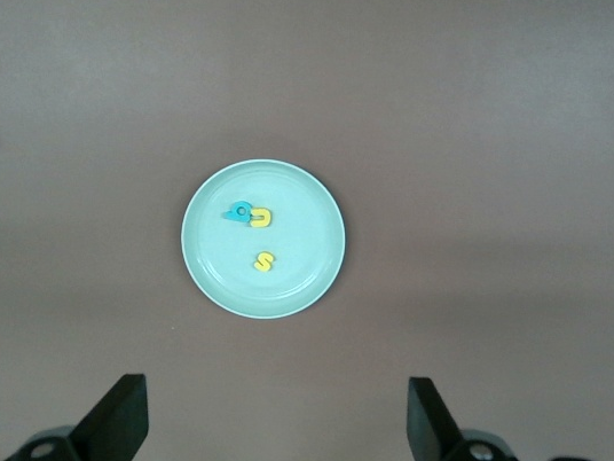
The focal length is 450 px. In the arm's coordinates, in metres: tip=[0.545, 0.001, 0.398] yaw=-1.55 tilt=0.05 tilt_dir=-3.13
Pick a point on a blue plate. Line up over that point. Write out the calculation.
Blue plate: at (304, 240)
Going straight down, the gripper lands at: (299, 219)
Error right in the picture ≈ 0.005 m
Error up in the picture ≈ -0.026 m
Picture right, in the arm's axes = (cos(yaw), sin(yaw)) = (cos(-1.55), sin(-1.55)) = (0.021, -1.000)
Picture up, in the arm's axes = (-sin(yaw), cos(yaw)) = (1.000, 0.021)
Move = error right · picture right + error up · picture up = 0.005 · (0.021, -1.000) + (-0.026) · (1.000, 0.021) = (-0.026, -0.006) m
New position = tip + move = (0.545, 0.001) + (-0.026, -0.006) = (0.519, -0.005) m
Distance to move = √((-0.026)² + (-0.006)²) = 0.027 m
Lined up before moving (within 0.02 m)? 0.027 ≥ 0.02, so no
